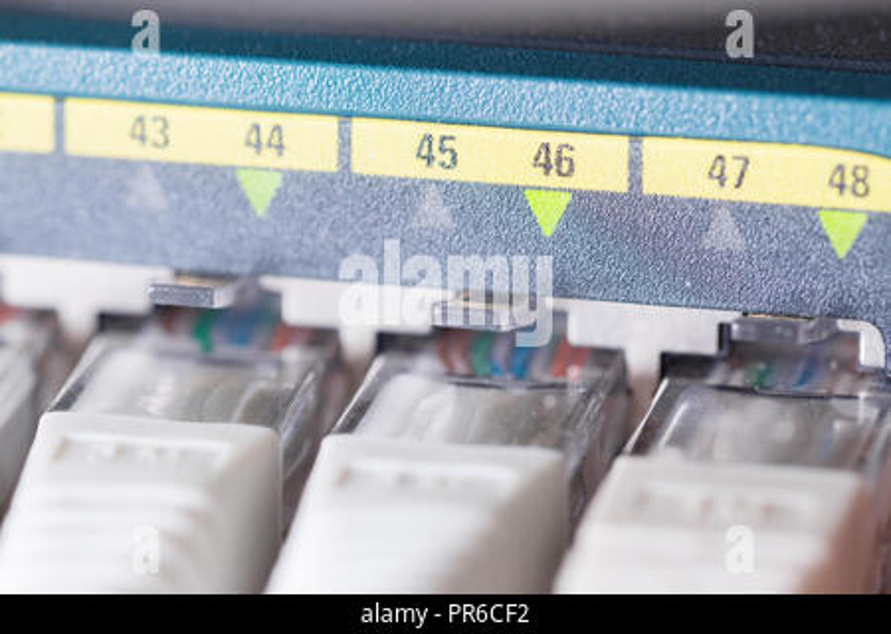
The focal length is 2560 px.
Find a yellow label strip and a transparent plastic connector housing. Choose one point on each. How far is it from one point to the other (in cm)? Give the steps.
Yellow label strip: pixel (490, 155), depth ≈ 11.4 cm
Transparent plastic connector housing: pixel (497, 413), depth ≈ 11.4 cm
Difference in the image plane ≈ 1.1 cm
Depth difference = 11.4 - 11.4 = 0.0 cm
Total distance = √(difference in the image plane² + depth difference²) = √(1.1² + 0.0²) = 1.1 cm
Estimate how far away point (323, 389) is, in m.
0.12
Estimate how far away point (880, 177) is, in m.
0.11
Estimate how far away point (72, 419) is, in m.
0.11
